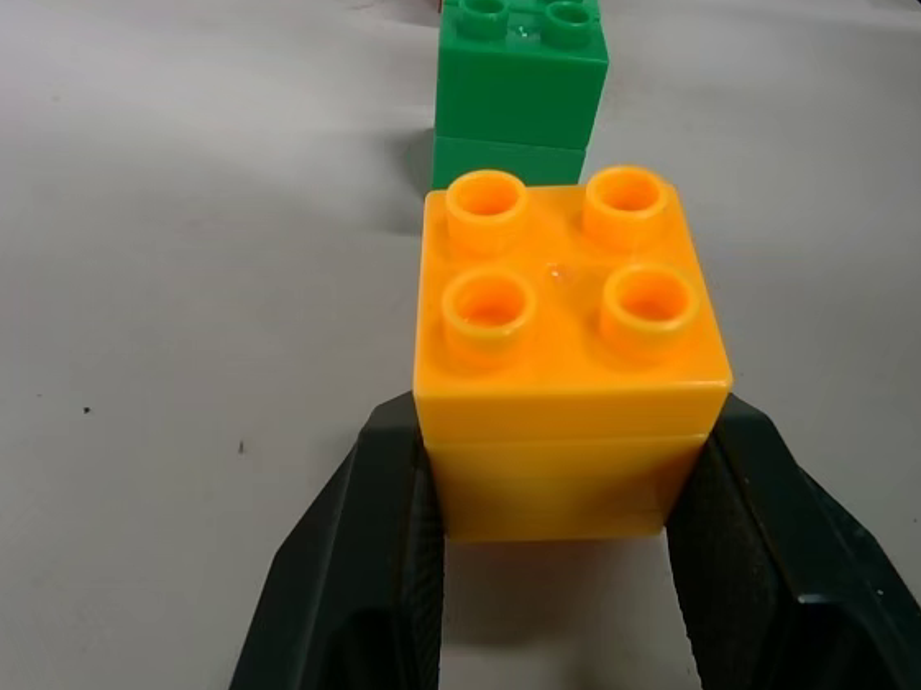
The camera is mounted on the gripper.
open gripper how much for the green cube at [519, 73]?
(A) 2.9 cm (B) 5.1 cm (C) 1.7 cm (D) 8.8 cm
(A)
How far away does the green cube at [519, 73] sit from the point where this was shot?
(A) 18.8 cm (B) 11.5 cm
(B)
